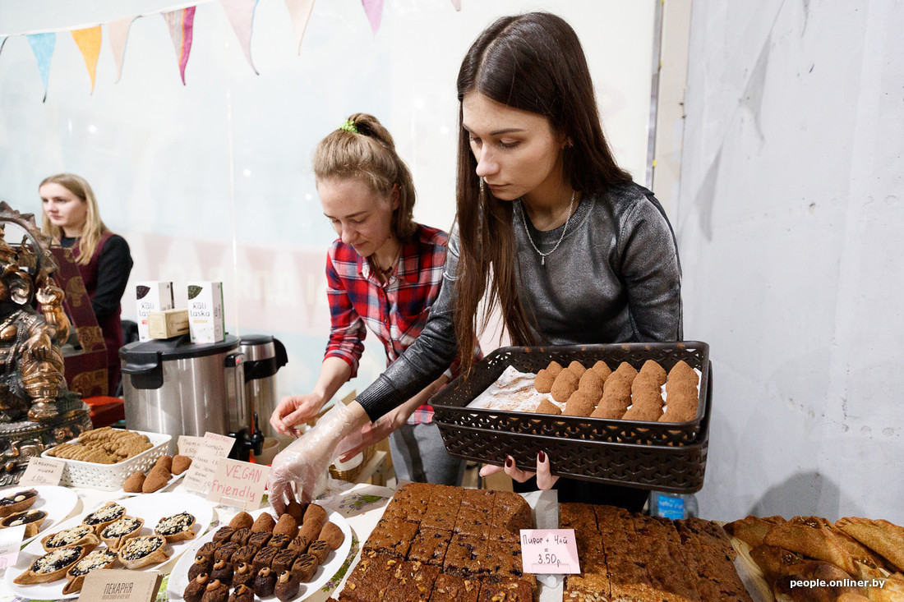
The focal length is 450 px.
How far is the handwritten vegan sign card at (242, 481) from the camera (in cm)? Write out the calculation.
Edge pixels: (214, 476), (265, 489)
Physical size ≈ 16.6 cm
Size in pixels = √((265 − 214)² + (489 − 476)²) = 53 px
Depth = focal length × physical size ÷ size in pixels = 450 × 16.6 ÷ 53 = 140.9 cm
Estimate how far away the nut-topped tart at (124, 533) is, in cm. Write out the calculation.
Edge pixels: (105, 543), (142, 518)
Physical size ≈ 12.3 cm
Size in pixels = √((142 − 105)² + (543 − 518)²) = 45 px
Depth = focal length × physical size ÷ size in pixels = 450 × 12.3 ÷ 45 = 123.0 cm
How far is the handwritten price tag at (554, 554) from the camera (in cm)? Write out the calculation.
Edge pixels: (521, 551), (577, 551)
Physical size ≈ 13.8 cm
Size in pixels = 577 − 521 = 56 px
Depth = focal length × physical size ÷ size in pixels = 450 × 13.8 ÷ 56 = 110.9 cm
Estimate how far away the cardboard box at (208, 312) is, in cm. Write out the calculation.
Edge pixels: (204, 281), (207, 343)
Physical size ≈ 26.5 cm
Size in pixels = √((207 − 204)² + (343 − 281)²) = 62 px
Depth = focal length × physical size ÷ size in pixels = 450 × 26.5 ÷ 62 = 192.3 cm
